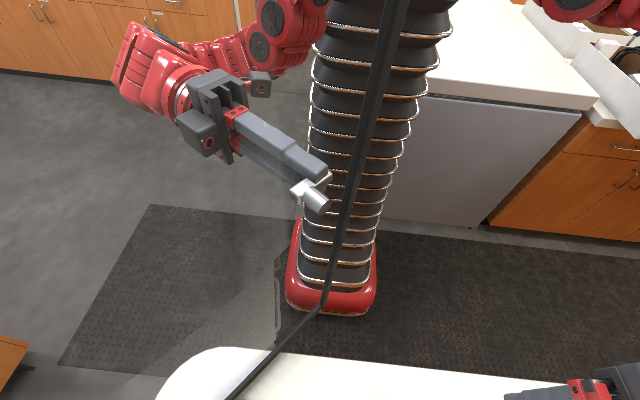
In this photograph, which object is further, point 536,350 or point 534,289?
point 534,289

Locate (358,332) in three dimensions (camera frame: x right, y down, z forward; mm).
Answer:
(193, 664, 1415)

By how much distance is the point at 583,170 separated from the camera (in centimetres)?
135.6

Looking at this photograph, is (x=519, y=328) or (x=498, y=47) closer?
(x=498, y=47)

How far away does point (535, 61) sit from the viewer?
4.054ft

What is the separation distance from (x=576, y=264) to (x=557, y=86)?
1246 mm

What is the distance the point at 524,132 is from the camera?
1.237m

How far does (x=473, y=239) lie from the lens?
1.815m

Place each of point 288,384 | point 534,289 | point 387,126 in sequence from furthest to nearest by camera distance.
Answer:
point 534,289 > point 387,126 > point 288,384

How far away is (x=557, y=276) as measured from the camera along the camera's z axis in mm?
1689

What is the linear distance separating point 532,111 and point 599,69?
0.376m

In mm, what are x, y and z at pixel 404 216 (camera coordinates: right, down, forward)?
(537, 105, 1795)

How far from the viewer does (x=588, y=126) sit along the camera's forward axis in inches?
46.28

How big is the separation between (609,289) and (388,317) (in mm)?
1362

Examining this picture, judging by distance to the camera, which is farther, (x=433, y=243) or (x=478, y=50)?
(x=433, y=243)

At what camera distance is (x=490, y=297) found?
157.8 centimetres

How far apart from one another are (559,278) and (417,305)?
920 millimetres

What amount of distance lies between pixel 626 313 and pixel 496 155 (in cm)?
123.5

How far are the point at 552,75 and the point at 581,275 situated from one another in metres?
1.271

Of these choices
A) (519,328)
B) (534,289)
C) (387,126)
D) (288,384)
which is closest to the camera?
(288,384)

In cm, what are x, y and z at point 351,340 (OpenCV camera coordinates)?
(15.5, 69.2, 139.0)

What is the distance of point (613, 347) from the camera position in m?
1.460

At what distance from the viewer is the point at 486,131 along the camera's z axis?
1.250m
